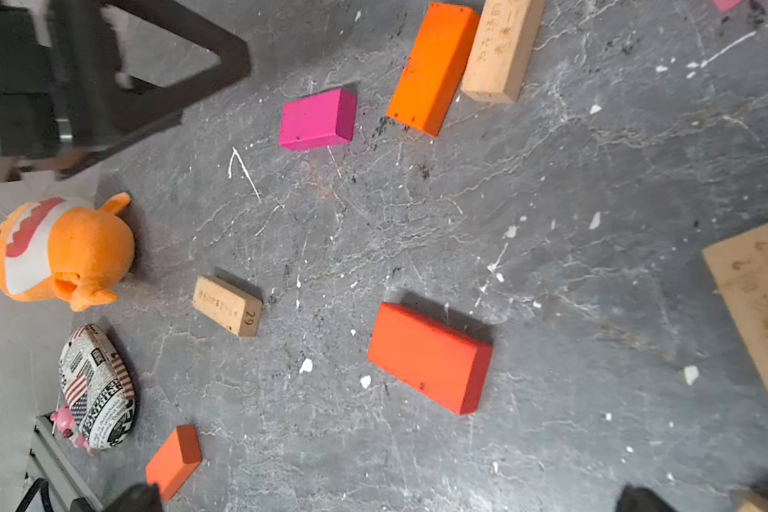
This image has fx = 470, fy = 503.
(1) What's the red block at (431,356)'s width, in mm? No need to be exact. Leave out the unit.
Solution: 32
(2) Range to the newsprint-patterned ball at (97,386), in mm? No need to be exact. Leave out the unit.
Solution: 449
(3) how big is the red block at (431,356) lengthwise
Use mm. No need to be exact. Leave out the unit.
Solution: 61
(4) Compute the depth of the red block at (431,356) in camera coordinates. Use mm. No need to be exact. Leave out the unit.
Solution: 217
(5) depth from camera for the orange plush fish at (62,248)
Use mm. No need to be exact. Leave out the unit.
Solution: 469
